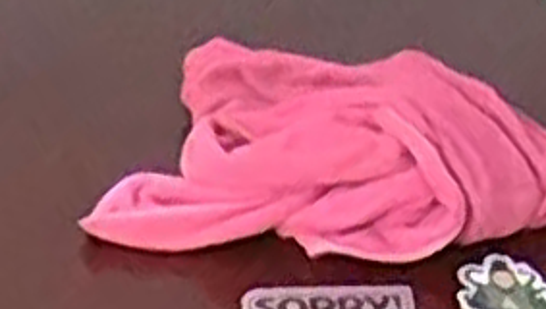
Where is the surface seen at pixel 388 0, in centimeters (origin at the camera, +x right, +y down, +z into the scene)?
(8.6, -11.4, 92.1)

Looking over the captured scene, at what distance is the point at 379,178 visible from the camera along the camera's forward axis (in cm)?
55.1

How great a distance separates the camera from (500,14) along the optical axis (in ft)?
2.719

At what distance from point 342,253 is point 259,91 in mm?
131

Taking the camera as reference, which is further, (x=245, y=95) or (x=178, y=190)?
(x=245, y=95)

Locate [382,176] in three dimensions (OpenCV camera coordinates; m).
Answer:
(0.049, 0.010, 0.550)

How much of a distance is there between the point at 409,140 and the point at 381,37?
0.368 metres

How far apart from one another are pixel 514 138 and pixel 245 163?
0.409 ft

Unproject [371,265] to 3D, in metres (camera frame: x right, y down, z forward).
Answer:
(0.043, 0.049, 0.543)

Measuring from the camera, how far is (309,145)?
1.853ft

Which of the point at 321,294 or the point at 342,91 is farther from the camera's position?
the point at 342,91

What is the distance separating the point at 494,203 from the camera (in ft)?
1.819

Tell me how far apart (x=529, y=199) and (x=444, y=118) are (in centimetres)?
5.4

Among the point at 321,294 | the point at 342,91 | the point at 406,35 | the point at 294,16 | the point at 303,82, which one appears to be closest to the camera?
the point at 321,294

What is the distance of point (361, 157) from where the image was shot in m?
0.556

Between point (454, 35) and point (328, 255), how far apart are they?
0.342 m

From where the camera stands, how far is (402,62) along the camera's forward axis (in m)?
0.596

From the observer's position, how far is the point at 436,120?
0.561m

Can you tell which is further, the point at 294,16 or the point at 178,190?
the point at 294,16

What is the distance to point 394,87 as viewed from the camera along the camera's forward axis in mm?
575

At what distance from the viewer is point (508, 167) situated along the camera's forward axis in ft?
1.840

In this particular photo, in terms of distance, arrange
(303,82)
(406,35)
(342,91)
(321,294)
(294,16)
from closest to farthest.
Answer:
(321,294)
(342,91)
(303,82)
(406,35)
(294,16)

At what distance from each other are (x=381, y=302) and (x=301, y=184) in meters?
0.066
